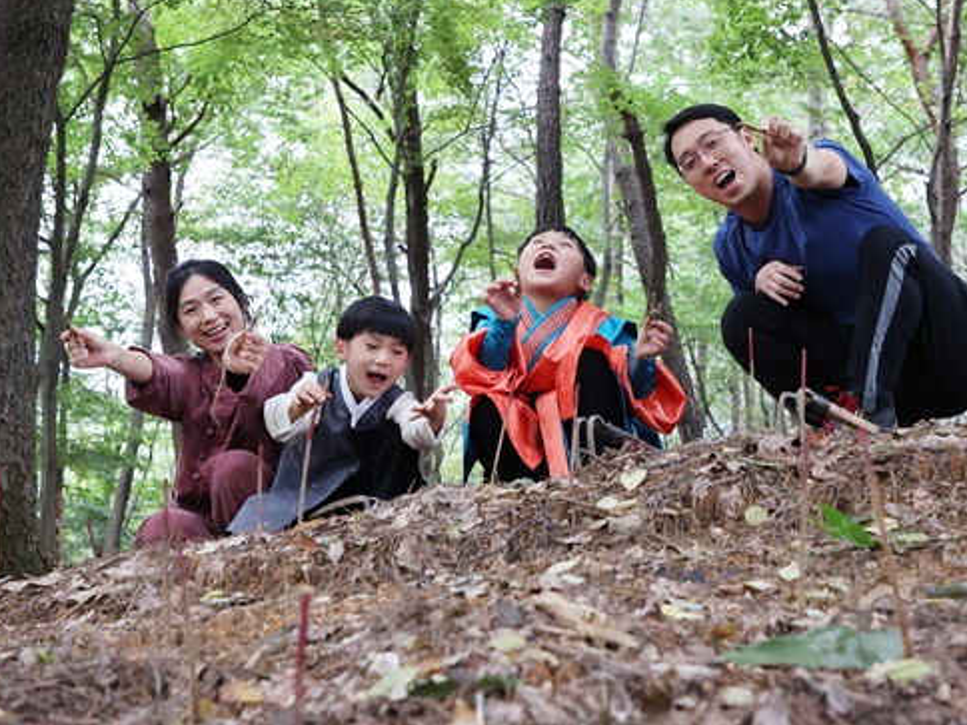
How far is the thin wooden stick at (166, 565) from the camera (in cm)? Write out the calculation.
Opposite edges: (166, 479), (165, 649)
Real size ≈ 34.4 cm
Size in the image = √((166 - 165)² + (649 - 479)²) = 170 px
Focal length ≈ 970 px
Depth = focal length · real size / size in the image = 970 · 34.4 / 170 = 196.3 cm
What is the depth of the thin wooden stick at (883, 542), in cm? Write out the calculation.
Opposite edges: (861, 430), (909, 657)
Real size ≈ 36.0 cm
Size in the image = √((909 - 861)² + (657 - 430)²) = 232 px
Depth = focal length · real size / size in the image = 970 · 36.0 / 232 = 150.5 cm
